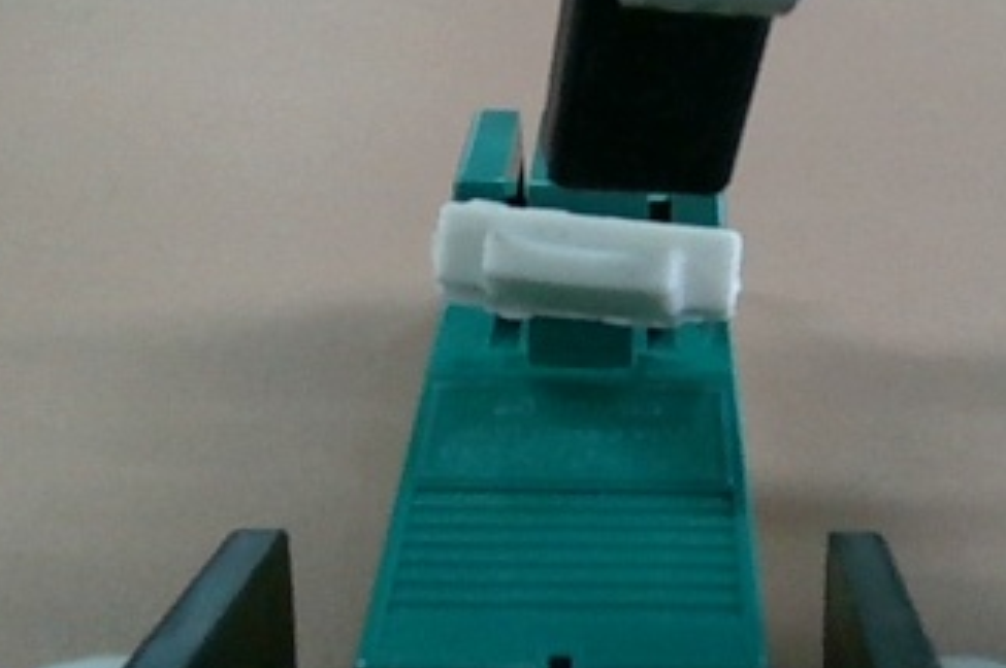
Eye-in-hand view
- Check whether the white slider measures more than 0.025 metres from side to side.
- no
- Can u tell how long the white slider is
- The estimate for the length of the white slider is 0.038 metres.
